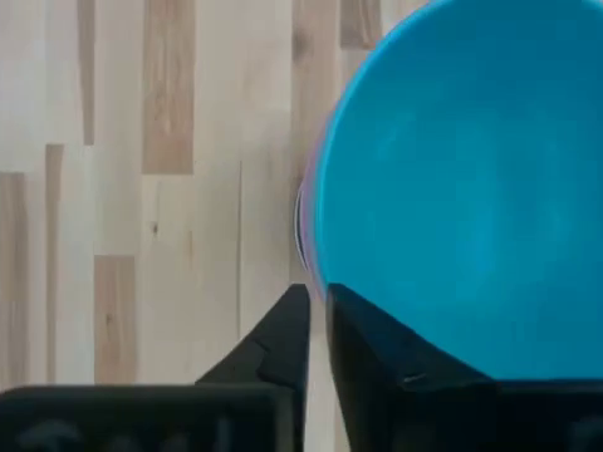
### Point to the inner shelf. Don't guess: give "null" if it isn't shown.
null

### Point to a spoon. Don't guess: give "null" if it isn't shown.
null

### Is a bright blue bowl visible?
Yes

